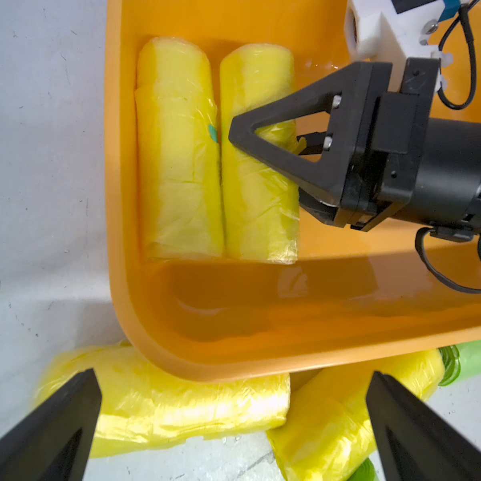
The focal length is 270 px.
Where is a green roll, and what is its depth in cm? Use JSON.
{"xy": [472, 358], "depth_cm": 19.2}
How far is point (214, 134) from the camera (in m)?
0.180
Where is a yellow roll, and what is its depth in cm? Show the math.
Location: (178, 151)
Opposite edges: (173, 38), (183, 258)
Size in pixels = √((183 − 173)² + (258 − 38)²) = 220 px
True size ≈ 13.2 cm
Distance from the camera = focal length × true size ÷ size in pixels = 270 × 13.2 ÷ 220 = 16.2 cm
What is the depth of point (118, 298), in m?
0.126
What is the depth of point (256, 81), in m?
0.181
